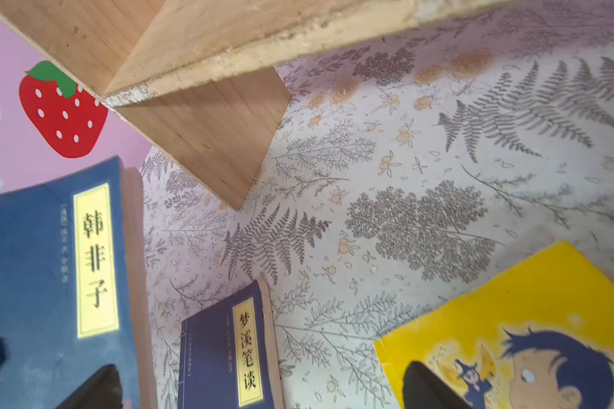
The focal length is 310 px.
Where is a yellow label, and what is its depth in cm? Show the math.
Pixel: (91, 206)
Opposite edges: (89, 190), (98, 334)
Size in pixels = √((98 − 89)² + (334 − 190)²) = 144 px
Physical size ≈ 9.2 cm
Distance = focal length × physical size / size in pixels = 310 × 9.2 / 144 = 19.8 cm
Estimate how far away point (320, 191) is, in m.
0.369
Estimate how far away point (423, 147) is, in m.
0.315
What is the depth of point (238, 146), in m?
0.428
